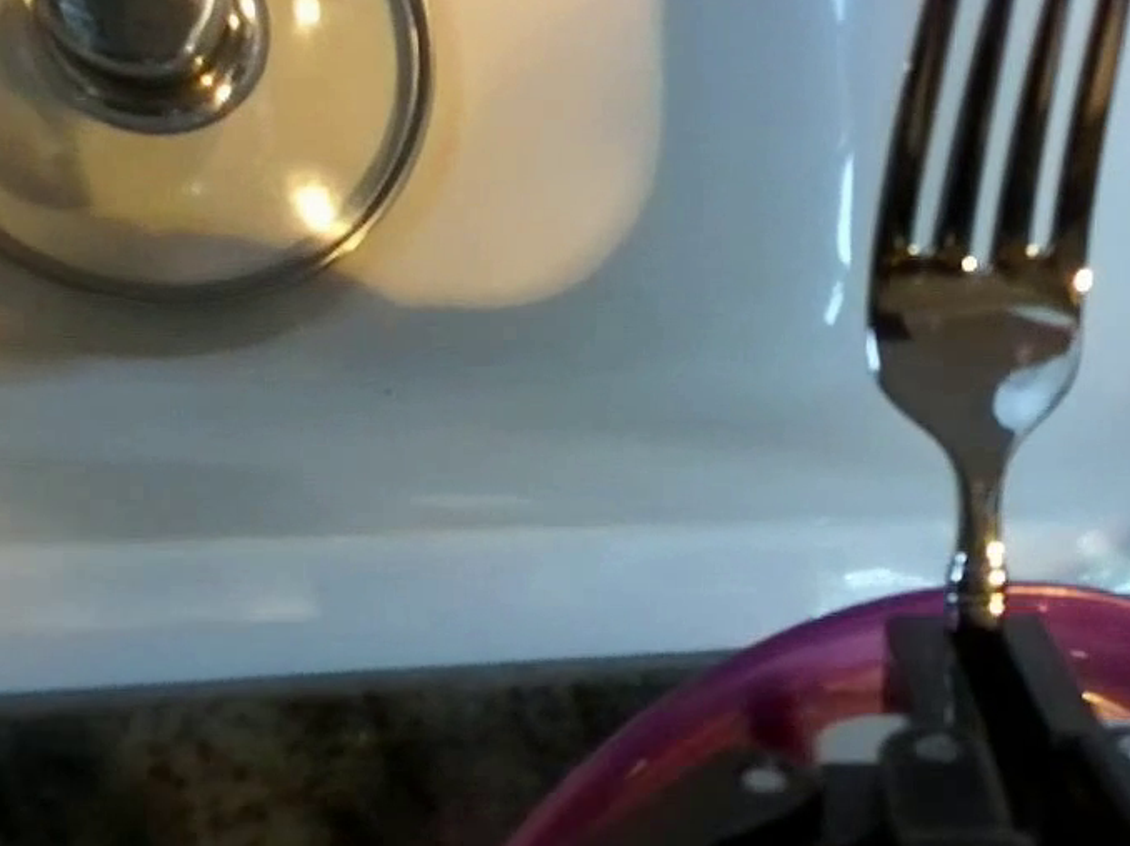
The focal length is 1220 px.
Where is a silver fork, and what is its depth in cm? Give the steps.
Location: (1000, 127)
Edges: (873, 270), (1082, 300)
Apparent size = sqrt((1082 - 873)^2 + (300 - 270)^2) = 211 px
Actual size: about 2.7 cm
Depth = focal length * actual size / apparent size = 1220 * 2.7 / 211 = 15.6 cm
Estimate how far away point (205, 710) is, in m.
0.176
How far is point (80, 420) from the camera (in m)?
0.351
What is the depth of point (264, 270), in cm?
37.0
